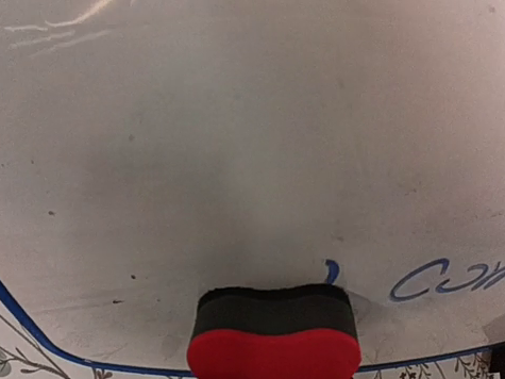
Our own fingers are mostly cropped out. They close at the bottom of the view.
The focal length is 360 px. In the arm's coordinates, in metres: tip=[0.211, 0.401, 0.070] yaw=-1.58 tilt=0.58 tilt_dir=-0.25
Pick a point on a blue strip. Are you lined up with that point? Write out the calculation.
Blue strip: pixel (54, 350)
Spot straight below the gripper: (275, 369)
Error right in the picture ≈ -0.079 m
Error up in the picture ≈ -0.007 m, ignoring height (the point only appears above the landing spot because of the viewpoint)
Picture right, in the arm's axes = (cos(yaw), sin(yaw)) = (cos(-1.58), sin(-1.58)) = (-0.009, -1.000)
Picture up, in the arm's axes = (-sin(yaw), cos(yaw)) = (1.000, -0.009)
Move = error right · picture right + error up · picture up = -0.079 · (-0.009, -1.000) + (-0.007) · (1.000, -0.009) = (-0.006, 0.079) m
Goal = tip + move = (0.211, 0.401) + (-0.006, 0.079) = (0.205, 0.480) m
Length of the move = √((-0.006)² + 0.079²) = 0.079 m
Lined up (within 0.02 m)? 0.079 ≥ 0.02, so no
